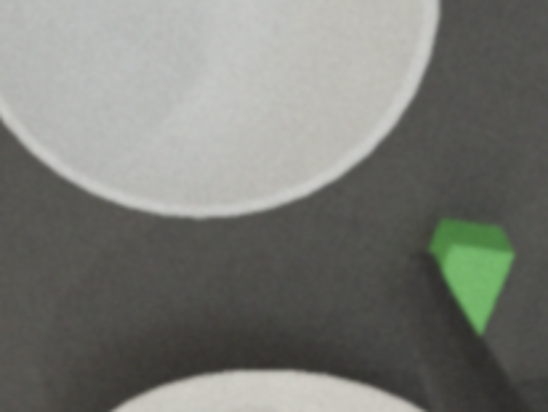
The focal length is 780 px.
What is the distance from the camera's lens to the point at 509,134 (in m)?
0.24

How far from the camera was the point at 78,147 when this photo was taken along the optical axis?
0.20m

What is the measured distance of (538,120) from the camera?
0.767 feet

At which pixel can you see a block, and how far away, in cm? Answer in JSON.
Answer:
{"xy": [472, 264], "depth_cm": 24.5}

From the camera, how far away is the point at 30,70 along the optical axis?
19.2cm
